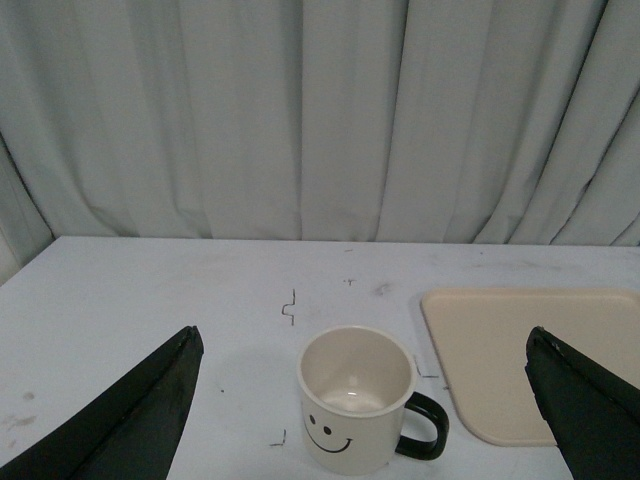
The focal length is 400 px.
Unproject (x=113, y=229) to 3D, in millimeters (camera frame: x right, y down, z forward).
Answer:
(-339, -27, 654)

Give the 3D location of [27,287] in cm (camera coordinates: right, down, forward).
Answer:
(-39.8, 5.7, 53.8)

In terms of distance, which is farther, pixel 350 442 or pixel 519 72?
pixel 519 72

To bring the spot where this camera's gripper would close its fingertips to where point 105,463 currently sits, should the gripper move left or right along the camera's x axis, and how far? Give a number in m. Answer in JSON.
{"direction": "left", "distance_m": 0.043}

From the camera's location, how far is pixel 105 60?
473 mm

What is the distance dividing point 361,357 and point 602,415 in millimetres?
296

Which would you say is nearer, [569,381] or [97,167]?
[569,381]

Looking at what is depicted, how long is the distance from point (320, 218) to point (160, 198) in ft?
0.795

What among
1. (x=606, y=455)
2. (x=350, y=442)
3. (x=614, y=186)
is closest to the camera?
(x=606, y=455)

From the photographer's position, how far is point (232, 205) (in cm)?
60.4

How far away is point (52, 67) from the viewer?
495mm

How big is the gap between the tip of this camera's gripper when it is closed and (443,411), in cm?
24.2

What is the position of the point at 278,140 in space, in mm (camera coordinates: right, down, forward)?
(-56, -142, 539)

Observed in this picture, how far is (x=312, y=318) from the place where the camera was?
0.497 meters

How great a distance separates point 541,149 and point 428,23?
0.779 ft

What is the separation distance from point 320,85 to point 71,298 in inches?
16.72

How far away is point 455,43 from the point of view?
0.466m

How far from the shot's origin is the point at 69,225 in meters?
0.646

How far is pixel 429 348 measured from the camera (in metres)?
0.454

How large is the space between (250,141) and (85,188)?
0.271 metres

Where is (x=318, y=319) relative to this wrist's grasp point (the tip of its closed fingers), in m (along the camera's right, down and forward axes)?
(-0.010, 0.070, 0.394)

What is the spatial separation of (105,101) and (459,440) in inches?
21.77

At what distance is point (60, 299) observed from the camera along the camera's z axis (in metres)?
0.520

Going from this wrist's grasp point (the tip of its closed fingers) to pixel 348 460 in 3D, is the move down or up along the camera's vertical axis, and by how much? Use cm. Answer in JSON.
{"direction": "down", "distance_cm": 15.1}

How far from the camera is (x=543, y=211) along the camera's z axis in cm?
60.8

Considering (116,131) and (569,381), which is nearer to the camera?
(569,381)

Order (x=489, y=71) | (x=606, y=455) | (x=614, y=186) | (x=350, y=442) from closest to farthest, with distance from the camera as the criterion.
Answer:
1. (x=606, y=455)
2. (x=350, y=442)
3. (x=489, y=71)
4. (x=614, y=186)
